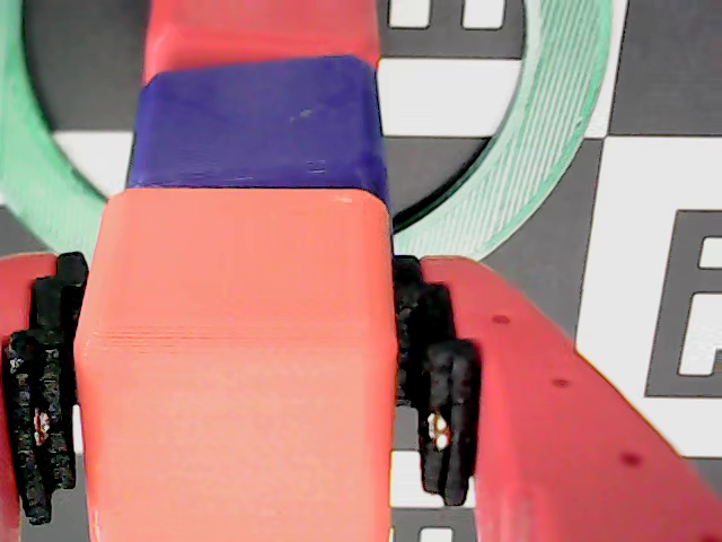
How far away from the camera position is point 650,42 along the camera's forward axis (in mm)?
102

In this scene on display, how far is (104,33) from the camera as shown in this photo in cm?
10.0

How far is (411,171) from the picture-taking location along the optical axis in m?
0.108

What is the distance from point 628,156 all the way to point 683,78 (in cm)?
1.4

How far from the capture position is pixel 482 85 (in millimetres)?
103

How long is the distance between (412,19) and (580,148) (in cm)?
3.1

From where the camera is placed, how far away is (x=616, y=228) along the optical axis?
0.372 ft

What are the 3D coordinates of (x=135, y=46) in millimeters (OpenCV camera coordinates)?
(-35, -31, 101)

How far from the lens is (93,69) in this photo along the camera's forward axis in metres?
0.102

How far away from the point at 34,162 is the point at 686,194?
0.325ft

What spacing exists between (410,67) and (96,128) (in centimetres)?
4.6

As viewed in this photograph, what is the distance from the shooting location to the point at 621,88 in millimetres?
104

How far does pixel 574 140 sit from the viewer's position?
0.107m

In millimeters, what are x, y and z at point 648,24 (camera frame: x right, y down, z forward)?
(37, -34, 100)
